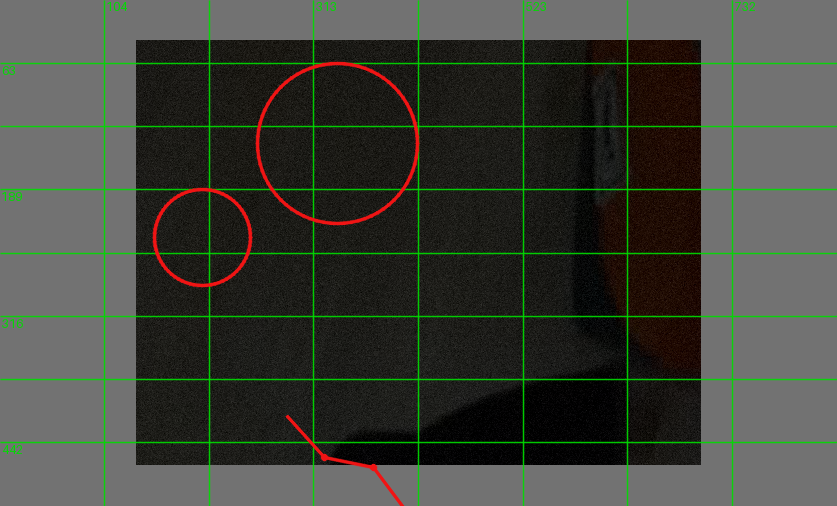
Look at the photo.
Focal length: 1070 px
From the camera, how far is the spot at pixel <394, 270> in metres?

0.343m

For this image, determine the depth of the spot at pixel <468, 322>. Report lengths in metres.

0.332m

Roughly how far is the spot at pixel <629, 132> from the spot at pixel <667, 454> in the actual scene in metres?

0.096m

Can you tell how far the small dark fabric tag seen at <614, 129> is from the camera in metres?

0.291m

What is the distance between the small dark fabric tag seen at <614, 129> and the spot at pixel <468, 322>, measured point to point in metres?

0.079m

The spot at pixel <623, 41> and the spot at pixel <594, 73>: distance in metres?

0.032m

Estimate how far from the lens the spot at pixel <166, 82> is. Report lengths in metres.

0.384m

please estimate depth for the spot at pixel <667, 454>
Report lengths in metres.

0.304m

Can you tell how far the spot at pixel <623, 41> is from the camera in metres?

0.278m

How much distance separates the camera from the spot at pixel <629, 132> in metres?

0.279m

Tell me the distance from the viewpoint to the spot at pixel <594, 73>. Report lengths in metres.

0.310m

